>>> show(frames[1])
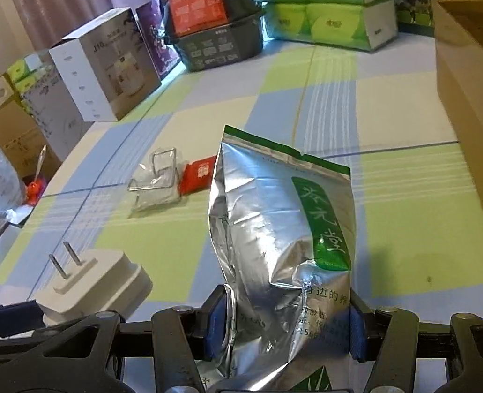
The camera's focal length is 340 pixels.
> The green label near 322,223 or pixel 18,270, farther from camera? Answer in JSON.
{"result": "pixel 18,270"}
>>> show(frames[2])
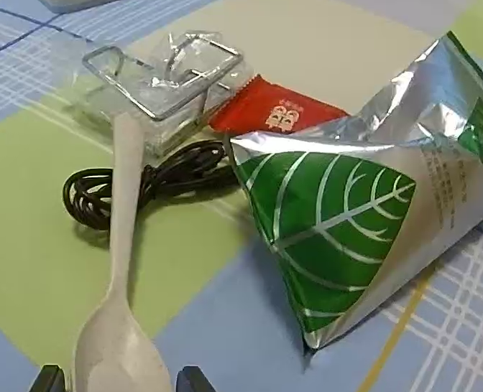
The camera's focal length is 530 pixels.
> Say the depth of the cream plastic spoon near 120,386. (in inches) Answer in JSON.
{"result_in": 5.4}
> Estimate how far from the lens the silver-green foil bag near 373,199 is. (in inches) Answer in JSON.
{"result_in": 7.6}
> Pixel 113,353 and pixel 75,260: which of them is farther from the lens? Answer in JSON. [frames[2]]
{"result": "pixel 75,260"}
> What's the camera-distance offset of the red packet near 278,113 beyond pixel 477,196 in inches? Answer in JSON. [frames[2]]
{"result_in": 1.4}
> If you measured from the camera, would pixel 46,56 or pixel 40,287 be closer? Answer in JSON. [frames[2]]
{"result": "pixel 40,287"}
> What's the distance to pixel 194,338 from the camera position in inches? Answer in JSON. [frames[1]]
{"result_in": 3.6}
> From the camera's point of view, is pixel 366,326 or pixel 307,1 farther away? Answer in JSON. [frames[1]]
{"result": "pixel 307,1"}
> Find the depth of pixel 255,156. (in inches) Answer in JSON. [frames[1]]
{"result_in": 6.2}
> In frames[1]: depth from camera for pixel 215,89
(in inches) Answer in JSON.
{"result_in": 23.3}
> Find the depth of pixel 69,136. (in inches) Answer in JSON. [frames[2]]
{"result_in": 10.2}
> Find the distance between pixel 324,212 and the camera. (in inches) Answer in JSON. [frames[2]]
{"result_in": 7.5}
